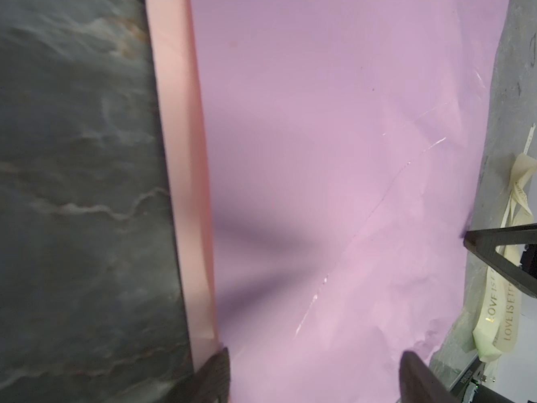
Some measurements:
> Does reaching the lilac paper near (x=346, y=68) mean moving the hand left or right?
right
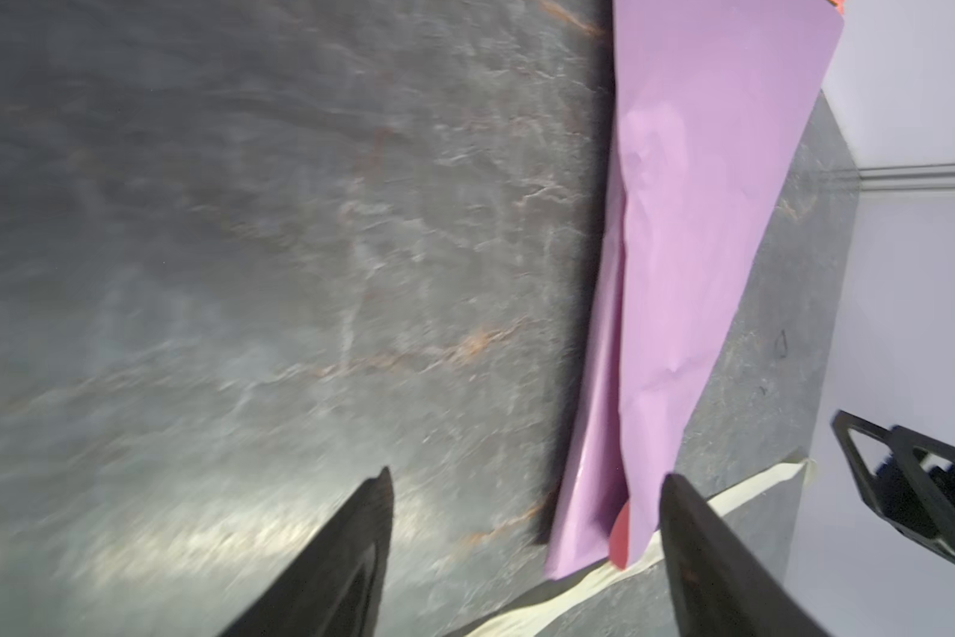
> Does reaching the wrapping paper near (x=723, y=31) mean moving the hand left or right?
right
